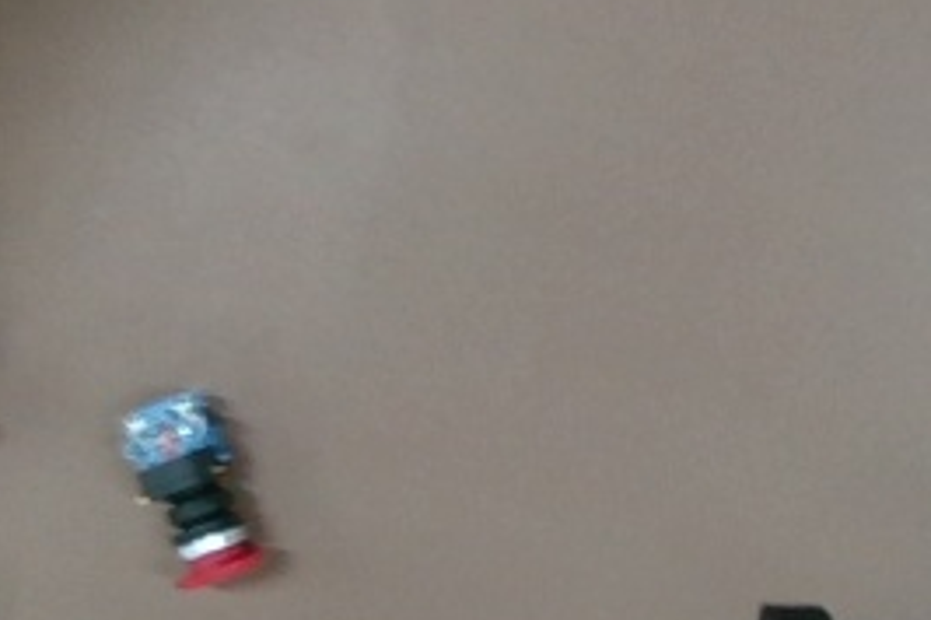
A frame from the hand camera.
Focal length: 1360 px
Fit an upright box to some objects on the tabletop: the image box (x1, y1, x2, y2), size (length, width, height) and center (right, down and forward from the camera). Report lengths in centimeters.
- small toy figure: [122, 392, 266, 588], [7.9, 3.8, 2.9], [-11.1, 7.4, 57.6] cm

